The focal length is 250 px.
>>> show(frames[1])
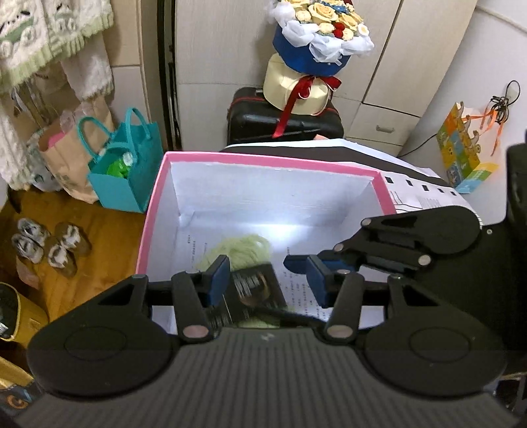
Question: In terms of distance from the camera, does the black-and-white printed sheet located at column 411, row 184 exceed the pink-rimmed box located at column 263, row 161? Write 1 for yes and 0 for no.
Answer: 1

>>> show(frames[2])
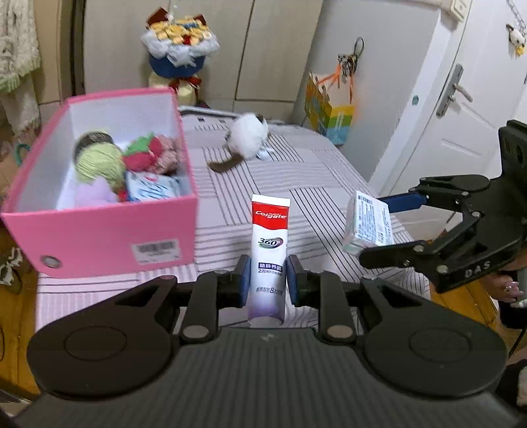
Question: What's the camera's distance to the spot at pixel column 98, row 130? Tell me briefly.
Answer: It's 30.9 cm away.

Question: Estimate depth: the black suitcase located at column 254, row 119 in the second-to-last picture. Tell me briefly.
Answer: Around 67.3 cm.

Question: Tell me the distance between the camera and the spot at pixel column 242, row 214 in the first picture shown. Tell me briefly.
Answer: It's about 27.8 cm away.

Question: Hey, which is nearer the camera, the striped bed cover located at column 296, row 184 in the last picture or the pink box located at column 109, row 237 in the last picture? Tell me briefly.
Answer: That would be the pink box.

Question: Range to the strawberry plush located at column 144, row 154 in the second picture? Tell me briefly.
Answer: The depth is 30.2 cm.

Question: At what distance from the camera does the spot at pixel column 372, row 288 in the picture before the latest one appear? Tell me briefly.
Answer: It's 9.0 cm away.

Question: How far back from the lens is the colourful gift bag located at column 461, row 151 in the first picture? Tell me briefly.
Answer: 60.1 cm.

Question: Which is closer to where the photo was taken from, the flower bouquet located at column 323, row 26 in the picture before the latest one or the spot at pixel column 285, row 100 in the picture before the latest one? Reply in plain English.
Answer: The flower bouquet located at column 323, row 26 in the picture before the latest one.

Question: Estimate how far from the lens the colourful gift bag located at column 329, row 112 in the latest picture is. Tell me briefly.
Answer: Roughly 82.4 cm.

